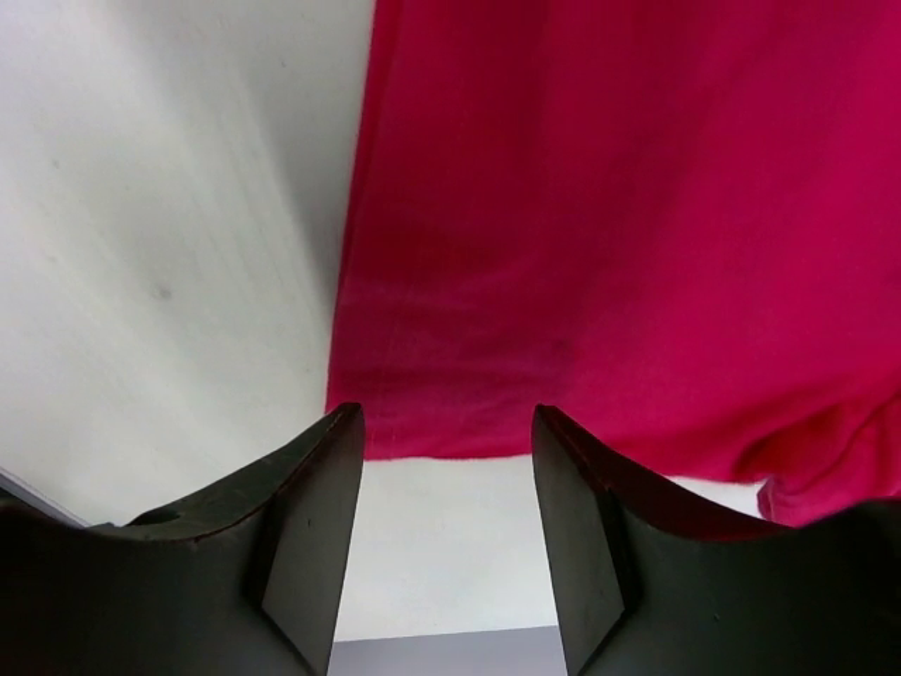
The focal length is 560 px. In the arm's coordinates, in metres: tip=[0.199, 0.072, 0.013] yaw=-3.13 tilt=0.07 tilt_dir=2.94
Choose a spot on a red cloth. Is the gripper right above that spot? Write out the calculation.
Red cloth: pixel (624, 218)
Where the gripper would land: (443, 380)
Offset right in the image ≈ 0.039 m
Offset up in the image ≈ 0.056 m
Image right, in the arm's axes = (cos(yaw), sin(yaw)) = (cos(-3.13), sin(-3.13)) = (-1.000, -0.012)
Image up, in the arm's axes = (-sin(yaw), cos(yaw)) = (0.012, -1.000)
Move = offset right × image right + offset up × image up = 0.039 × (-1.000, -0.012) + 0.056 × (0.012, -1.000) = (-0.038, -0.056) m
Target = tip + move = (0.199, 0.072) + (-0.038, -0.056) = (0.161, 0.016) m
Length of the move = √((-0.038)² + (-0.056)²) = 0.068 m
Lined up (within 0.02 m)? 0.068 ≥ 0.02, so no
